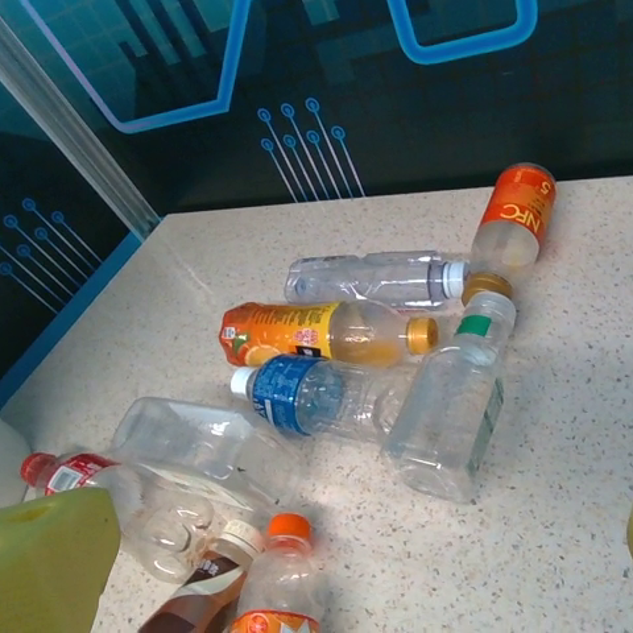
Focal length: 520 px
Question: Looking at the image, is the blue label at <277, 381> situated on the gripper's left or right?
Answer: Left

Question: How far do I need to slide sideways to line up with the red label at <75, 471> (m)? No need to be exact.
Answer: 0.24 m left

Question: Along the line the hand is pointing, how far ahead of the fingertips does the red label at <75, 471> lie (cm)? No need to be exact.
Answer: 26 cm

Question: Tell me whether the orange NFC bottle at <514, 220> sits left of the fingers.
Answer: No

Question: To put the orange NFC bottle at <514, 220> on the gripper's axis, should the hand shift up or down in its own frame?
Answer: Down

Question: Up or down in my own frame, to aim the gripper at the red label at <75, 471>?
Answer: Down

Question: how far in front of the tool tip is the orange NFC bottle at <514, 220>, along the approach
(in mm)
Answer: 370 mm

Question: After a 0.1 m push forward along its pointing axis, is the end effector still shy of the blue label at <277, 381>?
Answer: Yes

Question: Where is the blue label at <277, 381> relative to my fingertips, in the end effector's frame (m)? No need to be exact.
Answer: 0.07 m left, 0.15 m down, 0.28 m forward

